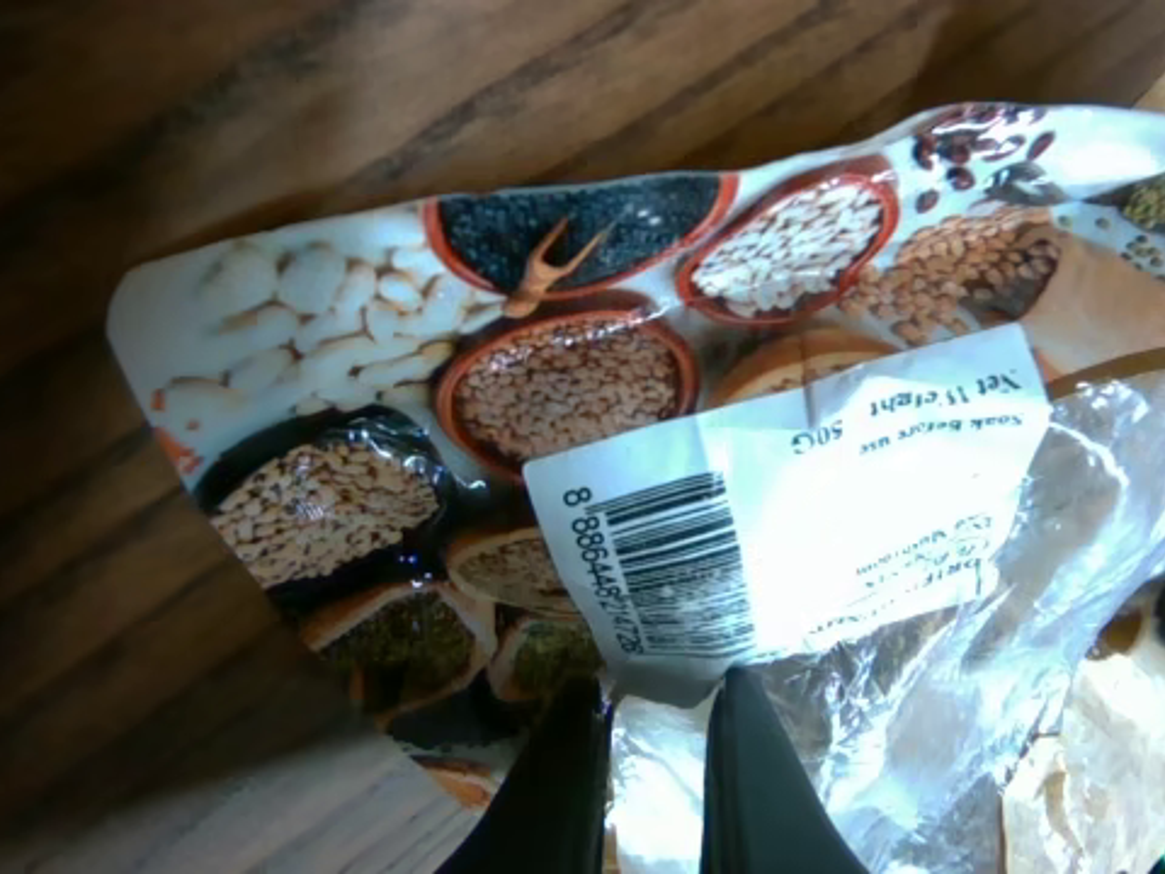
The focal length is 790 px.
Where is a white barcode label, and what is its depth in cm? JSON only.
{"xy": [765, 525], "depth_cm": 8.1}
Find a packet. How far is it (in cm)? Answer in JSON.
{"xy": [901, 360], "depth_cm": 8.0}
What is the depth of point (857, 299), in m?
0.087
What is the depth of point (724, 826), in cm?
6.4
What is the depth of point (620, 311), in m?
0.076
